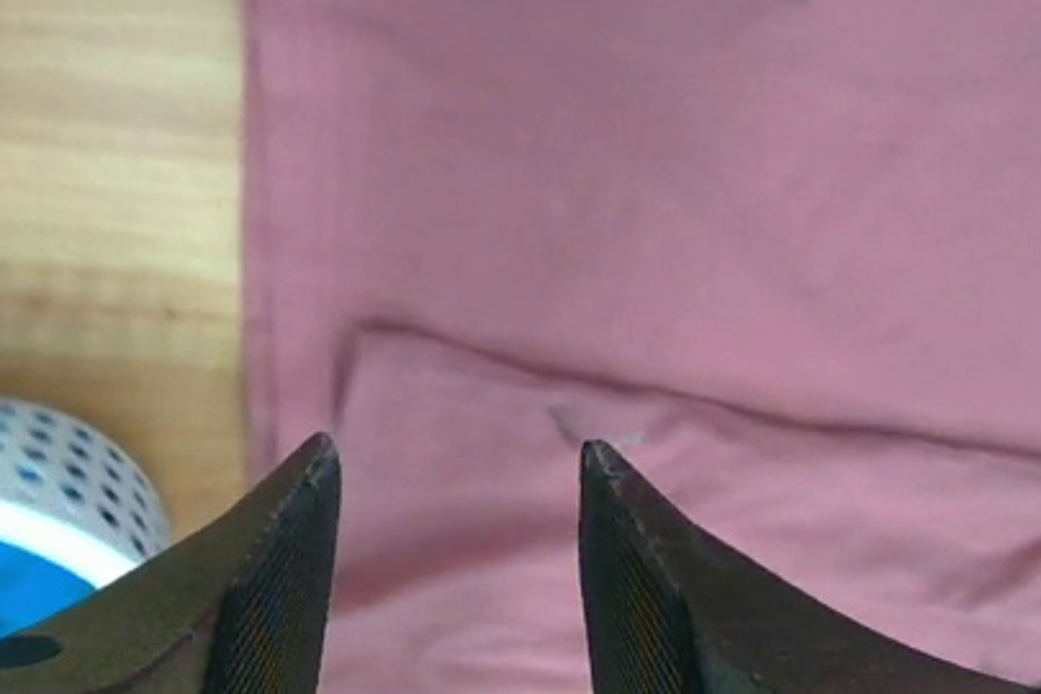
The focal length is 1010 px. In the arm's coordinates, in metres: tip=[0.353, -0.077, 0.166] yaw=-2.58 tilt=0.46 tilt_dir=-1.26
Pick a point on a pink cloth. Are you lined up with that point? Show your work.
Pink cloth: pixel (782, 60)
Going straight down, the gripper lands at: (397, 181)
Gap right in the picture ≈ 0.111 m
Gap up in the picture ≈ 0.034 m
Picture right, in the arm's axes = (cos(yaw), sin(yaw)) = (cos(-2.58), sin(-2.58)) = (-0.846, -0.533)
Picture up, in the arm's axes = (-sin(yaw), cos(yaw)) = (0.533, -0.846)
Move = gap right · picture right + gap up · picture up = 0.111 · (-0.846, -0.533) + 0.034 · (0.533, -0.846) = (-0.076, -0.088) m
New position = tip + move = (0.353, -0.077) + (-0.076, -0.088) = (0.277, -0.165) m
Length of the move = √((-0.076)² + (-0.088)²) = 0.116 m
Lined up (within 0.02 m)? 0.116 ≥ 0.02, so no
